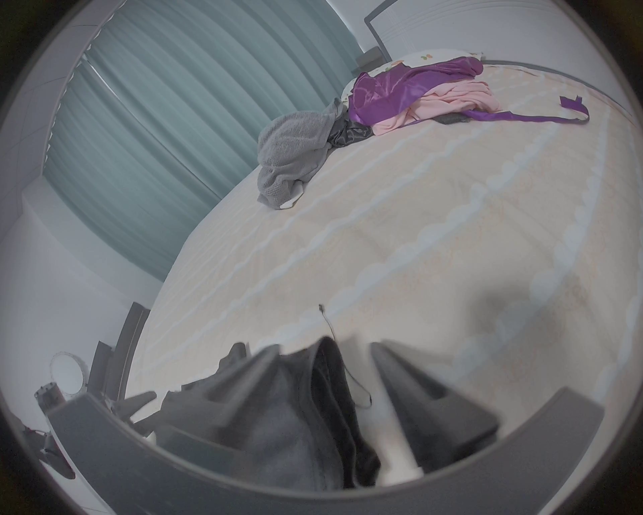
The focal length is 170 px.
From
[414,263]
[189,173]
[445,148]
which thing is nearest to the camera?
[414,263]

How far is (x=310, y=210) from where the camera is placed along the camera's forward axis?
0.761 ft

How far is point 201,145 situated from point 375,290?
163.2cm

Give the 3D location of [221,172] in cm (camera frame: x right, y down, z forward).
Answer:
(-83.0, -71.2, 124.3)

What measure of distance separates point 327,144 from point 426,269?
343 millimetres

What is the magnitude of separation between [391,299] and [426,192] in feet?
0.340

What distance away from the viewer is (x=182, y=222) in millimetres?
1431

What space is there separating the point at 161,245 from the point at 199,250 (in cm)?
169.0

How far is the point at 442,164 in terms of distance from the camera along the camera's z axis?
143 millimetres

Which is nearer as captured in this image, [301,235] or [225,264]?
[301,235]

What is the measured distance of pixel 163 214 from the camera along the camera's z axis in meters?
1.317

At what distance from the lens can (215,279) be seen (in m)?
0.299

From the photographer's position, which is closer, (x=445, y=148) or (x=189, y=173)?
(x=445, y=148)

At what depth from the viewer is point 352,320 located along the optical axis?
0.376ft

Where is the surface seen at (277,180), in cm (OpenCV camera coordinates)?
(-7.1, -12.5, 26.2)

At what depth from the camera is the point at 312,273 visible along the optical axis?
162 millimetres

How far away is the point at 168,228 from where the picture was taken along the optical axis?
142.6 cm

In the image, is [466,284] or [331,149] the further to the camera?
[331,149]

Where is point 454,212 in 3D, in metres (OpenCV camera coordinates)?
(0.103, -0.035, 0.111)

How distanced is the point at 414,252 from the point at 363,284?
4.4 cm

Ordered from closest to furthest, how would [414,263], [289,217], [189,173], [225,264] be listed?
[414,263]
[289,217]
[225,264]
[189,173]

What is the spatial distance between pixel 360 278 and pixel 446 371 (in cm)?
8.3

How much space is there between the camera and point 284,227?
24.8cm
